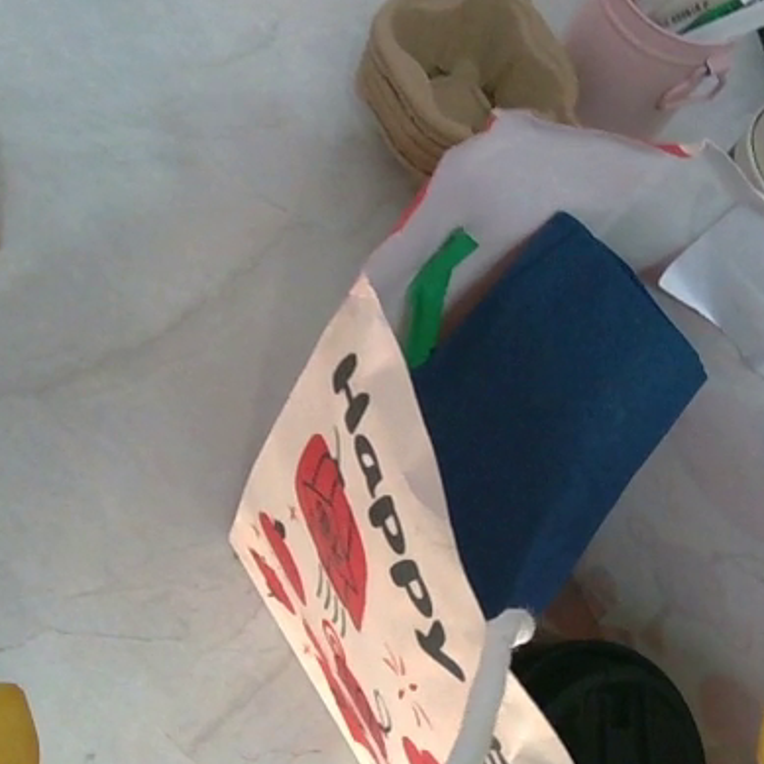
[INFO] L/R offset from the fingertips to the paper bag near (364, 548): 0.6 centimeters to the left
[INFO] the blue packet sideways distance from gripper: 4.9 centimeters to the right
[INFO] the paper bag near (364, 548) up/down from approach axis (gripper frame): 2.8 centimeters down
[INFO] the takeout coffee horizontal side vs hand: Right
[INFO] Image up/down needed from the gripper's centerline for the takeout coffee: Down
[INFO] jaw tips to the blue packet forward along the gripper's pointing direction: 13.8 centimeters
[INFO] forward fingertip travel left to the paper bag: 7.7 centimeters
